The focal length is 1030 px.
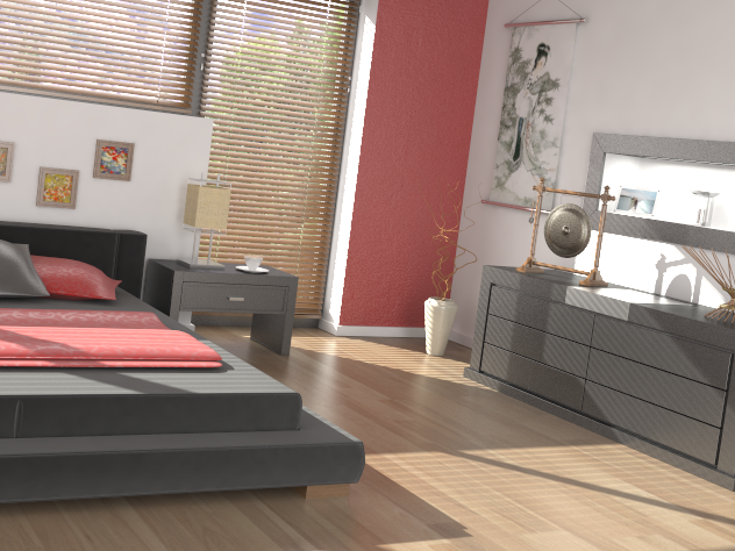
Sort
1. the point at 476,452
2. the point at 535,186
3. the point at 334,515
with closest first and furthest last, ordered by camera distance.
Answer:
the point at 334,515 < the point at 476,452 < the point at 535,186

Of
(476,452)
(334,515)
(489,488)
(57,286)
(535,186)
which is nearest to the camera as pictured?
(334,515)

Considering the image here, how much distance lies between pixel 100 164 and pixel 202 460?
8.47 ft

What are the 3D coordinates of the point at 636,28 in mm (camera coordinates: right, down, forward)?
(1398, -1286, 5382)

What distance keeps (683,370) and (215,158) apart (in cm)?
285

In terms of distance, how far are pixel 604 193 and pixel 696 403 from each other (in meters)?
1.26

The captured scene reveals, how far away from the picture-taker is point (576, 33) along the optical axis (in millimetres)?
5764

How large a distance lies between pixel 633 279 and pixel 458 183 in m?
1.55

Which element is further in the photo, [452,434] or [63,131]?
[63,131]

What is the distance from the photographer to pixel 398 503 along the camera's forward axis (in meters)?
3.42

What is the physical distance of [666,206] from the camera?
550 centimetres

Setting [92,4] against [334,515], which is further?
[92,4]

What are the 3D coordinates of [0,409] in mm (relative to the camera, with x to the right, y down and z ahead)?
(-1047, 384, 2915)

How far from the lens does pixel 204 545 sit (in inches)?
112

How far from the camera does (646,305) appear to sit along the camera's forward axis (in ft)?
15.1

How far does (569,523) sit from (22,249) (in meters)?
2.67

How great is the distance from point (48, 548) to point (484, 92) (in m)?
4.47

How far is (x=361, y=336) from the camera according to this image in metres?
6.34

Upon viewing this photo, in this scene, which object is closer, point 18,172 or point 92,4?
point 18,172

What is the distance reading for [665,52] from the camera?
5.21m

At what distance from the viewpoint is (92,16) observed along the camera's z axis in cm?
543

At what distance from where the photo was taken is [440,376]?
550 cm

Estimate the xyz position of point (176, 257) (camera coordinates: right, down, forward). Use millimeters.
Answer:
(-1038, -97, 5551)
